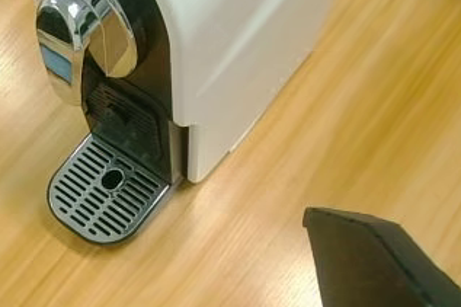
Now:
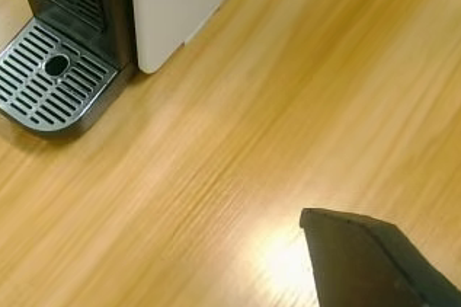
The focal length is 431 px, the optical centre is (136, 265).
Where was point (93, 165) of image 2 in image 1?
[145, 268]
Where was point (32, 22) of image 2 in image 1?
[89, 138]
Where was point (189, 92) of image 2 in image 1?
[235, 198]
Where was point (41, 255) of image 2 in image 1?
out of view
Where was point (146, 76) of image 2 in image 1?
[193, 184]
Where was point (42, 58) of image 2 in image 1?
[99, 173]
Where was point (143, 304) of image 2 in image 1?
out of view
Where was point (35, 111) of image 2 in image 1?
[93, 223]
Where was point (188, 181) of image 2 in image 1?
[235, 286]
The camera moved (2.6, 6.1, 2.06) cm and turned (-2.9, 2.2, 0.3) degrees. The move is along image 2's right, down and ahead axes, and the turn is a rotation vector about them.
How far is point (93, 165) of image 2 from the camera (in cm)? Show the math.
Same point in image 1: (145, 268)
Lens distortion: small
Corrected for the turn = (145, 268) rotated by (2.9, -2.2, -0.3) degrees = (128, 246)
Disparity in y = 246 - 165 = 81 px
Pixels from centre = 246 - 265 = -19 px
Depth = (focal length * move down - pixels from centre * move ahead) / disparity = (431 * 6.1 - (-19) * 2.06) / 81 = (2629.1 - (-39.14)) / 81 = 2668.24 / 81 = 32.9 cm
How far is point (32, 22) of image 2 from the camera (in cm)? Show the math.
Same point in image 1: (89, 138)
Lens distortion: small
Corrected for the turn = (89, 138) rotated by (2.9, -2.2, -0.3) degrees = (71, 113)
Disparity in y = 113 - 22 = 91 px
Pixels from centre = 113 - 265 = -152 px
Depth = (focal length * move down - pixels from centre * move ahead) / disparity = (431 * 6.1 - (-152) * 2.06) / 91 = (2629.1 - (-313.12)) / 91 = 2942.22 / 91 = 32.3 cm
